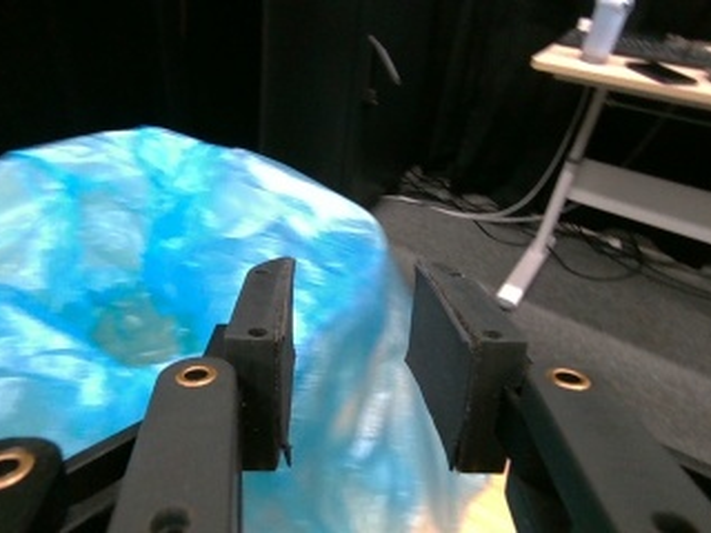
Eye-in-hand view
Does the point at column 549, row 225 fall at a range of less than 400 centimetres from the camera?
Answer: yes
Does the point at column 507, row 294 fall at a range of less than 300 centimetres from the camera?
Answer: yes
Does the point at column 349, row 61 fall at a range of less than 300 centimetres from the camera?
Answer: yes
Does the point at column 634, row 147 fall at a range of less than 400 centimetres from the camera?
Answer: yes
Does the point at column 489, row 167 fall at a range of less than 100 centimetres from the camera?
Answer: no
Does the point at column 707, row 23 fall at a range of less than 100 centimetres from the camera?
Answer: no
